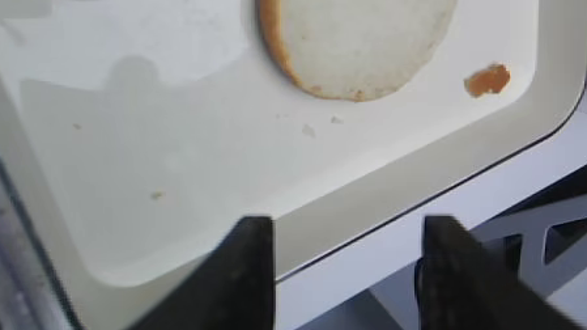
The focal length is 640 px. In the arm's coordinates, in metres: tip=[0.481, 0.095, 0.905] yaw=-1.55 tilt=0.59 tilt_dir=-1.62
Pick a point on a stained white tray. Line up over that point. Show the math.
Stained white tray: pixel (162, 92)
Where the gripper would land: (138, 74)
Error right in the image ≈ 0.008 m
Error up in the image ≈ -0.008 m
Image right, in the arm's axes = (cos(yaw), sin(yaw)) = (cos(-1.55), sin(-1.55)) = (0.021, -1.000)
Image up, in the arm's axes = (-sin(yaw), cos(yaw)) = (1.000, 0.021)
Move = error right * image right + error up * image up = 0.008 * (0.021, -1.000) + (-0.008) * (1.000, 0.021) = (-0.008, -0.008) m
New position = tip + move = (0.481, 0.095) + (-0.008, -0.008) = (0.473, 0.087) m
Distance to move = sqrt((-0.008)^2 + (-0.008)^2) = 0.011 m
Lined up before moving (within 0.02 m)? 0.011 < 0.02, so yes
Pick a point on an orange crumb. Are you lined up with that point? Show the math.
Orange crumb: pixel (488, 80)
Where the gripper would land: (138, 74)
Error right in the image ≈ 0.164 m
Error up in the image ≈ -0.035 m
Image right, in the arm's axes = (cos(yaw), sin(yaw)) = (cos(-1.55), sin(-1.55)) = (0.021, -1.000)
Image up, in the arm's axes = (-sin(yaw), cos(yaw)) = (1.000, 0.021)
Move = error right * image right + error up * image up = 0.164 * (0.021, -1.000) + (-0.035) * (1.000, 0.021) = (-0.032, -0.165) m
New position = tip + move = (0.481, 0.095) + (-0.032, -0.165) = (0.449, -0.070) m
Distance to move = sqrt((-0.032)^2 + (-0.165)^2) = 0.168 m
Lined up (within 0.02 m)? 0.168 >= 0.02, so no
